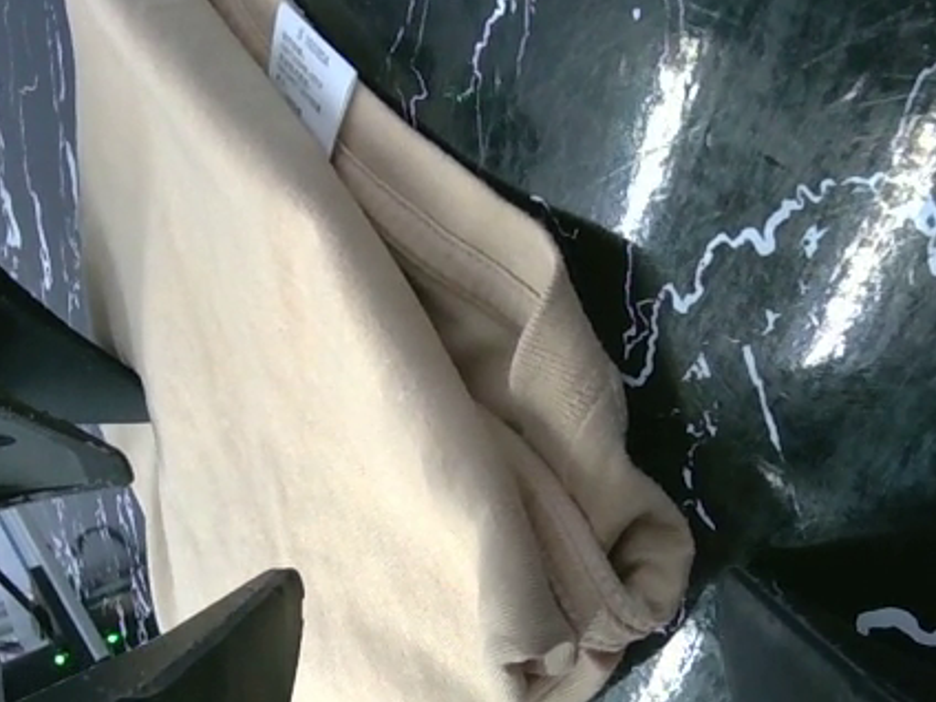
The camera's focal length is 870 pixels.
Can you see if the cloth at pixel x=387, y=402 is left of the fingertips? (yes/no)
yes
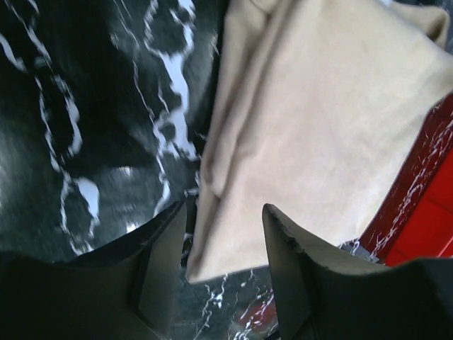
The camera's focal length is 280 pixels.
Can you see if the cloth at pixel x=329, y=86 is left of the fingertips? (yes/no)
no
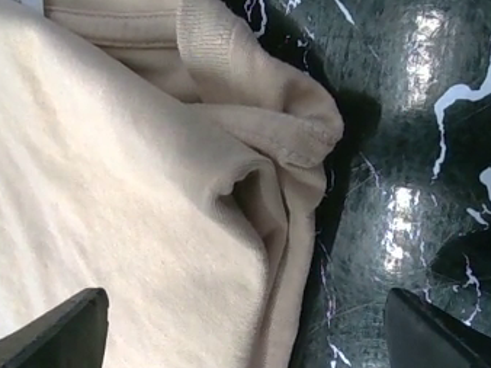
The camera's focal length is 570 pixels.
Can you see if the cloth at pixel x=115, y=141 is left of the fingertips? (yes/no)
yes
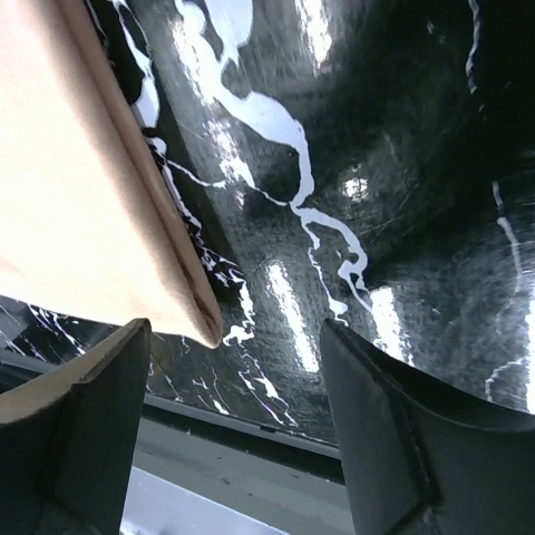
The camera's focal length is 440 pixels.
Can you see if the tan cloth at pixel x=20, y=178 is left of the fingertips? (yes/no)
yes
